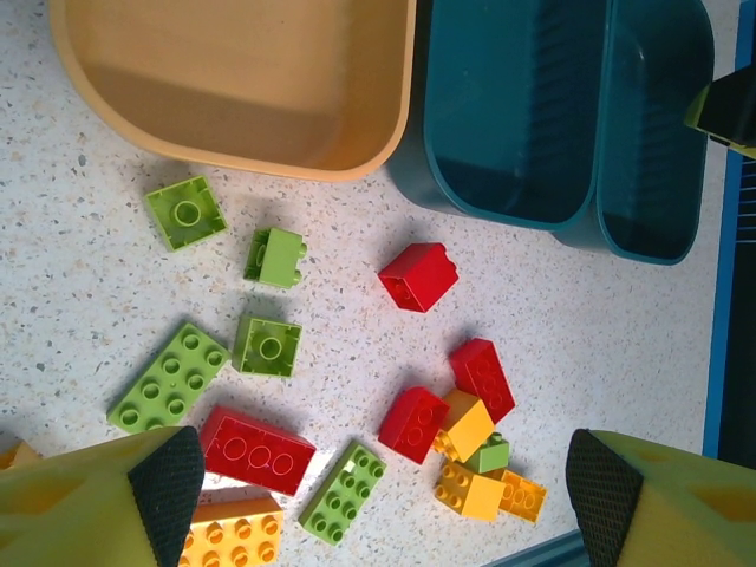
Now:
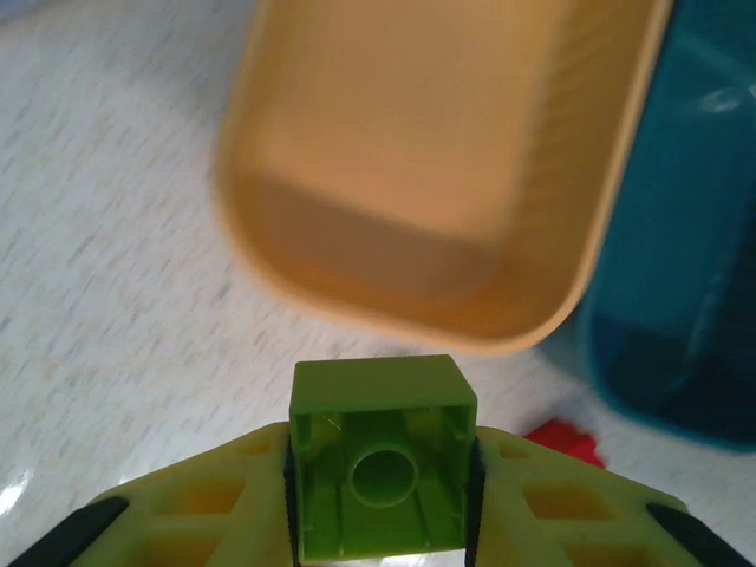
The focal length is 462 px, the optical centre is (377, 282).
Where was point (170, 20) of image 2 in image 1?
out of view
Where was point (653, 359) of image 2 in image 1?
[479, 185]
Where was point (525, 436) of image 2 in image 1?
[391, 262]
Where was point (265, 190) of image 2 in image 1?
[100, 56]
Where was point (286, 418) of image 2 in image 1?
[176, 275]
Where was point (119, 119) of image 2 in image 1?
out of view
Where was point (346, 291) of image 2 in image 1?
[205, 146]
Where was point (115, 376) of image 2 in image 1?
out of view
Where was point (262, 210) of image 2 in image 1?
[103, 76]
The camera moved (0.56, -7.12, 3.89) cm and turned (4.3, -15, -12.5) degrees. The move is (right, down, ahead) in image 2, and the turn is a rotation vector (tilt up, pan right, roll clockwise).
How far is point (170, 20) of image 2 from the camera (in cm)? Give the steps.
Same point in image 1: out of view, so can't triangulate
Depth by eye ≈ 20.9 cm
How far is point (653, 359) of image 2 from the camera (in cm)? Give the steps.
Same point in image 1: (479, 185)
Lens distortion: small
Without the rotation = (479, 185) rotated by (-4.3, 15, 12.5) degrees = (631, 253)
Disparity in y = 253 - 359 = -106 px
Pixels from centre = 253 - 282 = -29 px
Depth = (focal length · move down - pixels from centre · move ahead) / disparity = (462 · (-7.12) - (-29) · 3.89) / (-106) = (-3289.44 - (-112.81)) / (-106) = -3176.63 / (-106) = 30.0 cm
